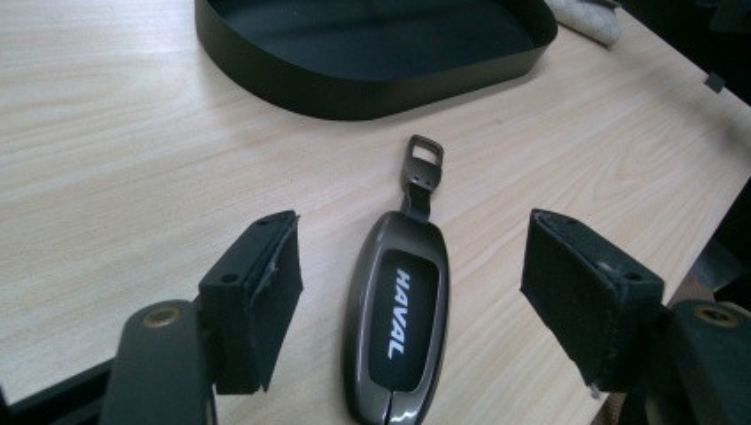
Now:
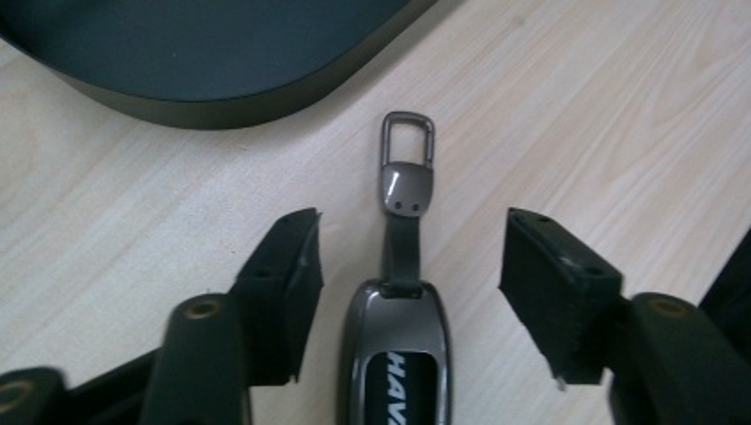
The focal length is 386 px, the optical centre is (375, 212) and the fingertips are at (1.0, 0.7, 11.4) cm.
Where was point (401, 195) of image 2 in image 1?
[419, 174]
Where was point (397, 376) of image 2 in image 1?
[403, 287]
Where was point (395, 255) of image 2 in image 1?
[412, 205]
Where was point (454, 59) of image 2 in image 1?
[457, 126]
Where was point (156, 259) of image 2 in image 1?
[236, 167]
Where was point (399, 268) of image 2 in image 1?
[414, 211]
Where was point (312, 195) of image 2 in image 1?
[355, 165]
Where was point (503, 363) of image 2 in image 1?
[492, 320]
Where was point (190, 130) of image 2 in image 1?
[281, 108]
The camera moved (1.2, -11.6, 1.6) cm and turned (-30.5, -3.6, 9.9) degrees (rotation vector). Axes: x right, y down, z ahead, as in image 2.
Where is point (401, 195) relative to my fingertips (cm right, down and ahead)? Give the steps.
Same point in image 1: (419, 174)
Lens distortion: small
Without the rotation = (419, 174) rotated by (30.5, 3.6, -9.9) degrees = (428, -83)
Parallax in y = -83 − 195 = -278 px
Pixels from centre = -83 − 212 = -295 px
Depth = (focal length × move down − pixels from centre × move ahead) / parallax = (386 × (-11.6) − (-295) × 1.6) / (-278) = (-4477.6 − (-472)) / (-278) = -4005.6 / (-278) = 14.4 cm
Right of the camera = (x − centre x) × depth / focal length = (401 − 375) × 14.4 / 386 = 1.0 cm
Down from the camera = (y − centre y) × depth / focal length = (195 − 212) × 14.4 / 386 = -0.6 cm
Offset = (right, down, depth) − fingertips = (1.0, -0.6, 14.4) − (1.0, 0.7, 11.4) = (0.0, -1.3, 3.0) cm
If I closed now, would that point be between the fingertips? no
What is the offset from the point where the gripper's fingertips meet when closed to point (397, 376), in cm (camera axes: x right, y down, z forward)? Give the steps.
Same point in image 1: (403, 287)
Lens distortion: small
Without the rotation = (403, 287) rotated by (30.5, 3.6, -9.9) degrees = (424, 67)
Parallax in y = 67 − 376 = -309 px
Pixels from centre = 67 − 212 = -145 px
Depth = (focal length × move down − pixels from centre × move ahead) / parallax = (386 × (-11.6) − (-145) × 1.6) / (-309) = (-4477.6 − (-232)) / (-309) = -4245.6 / (-309) = 13.7 cm
Right of the camera = (x − centre x) × depth / focal length = (397 − 375) × 13.7 / 386 = 0.8 cm
Down from the camera = (y − centre y) × depth / focal length = (376 − 212) × 13.7 / 386 = 5.8 cm
Offset = (right, down, depth) − fingertips = (0.8, 5.8, 13.7) − (1.0, 0.7, 11.4) = (-0.2, 5.1, 2.3) cm
If I closed now, would that point be between the fingertips? no
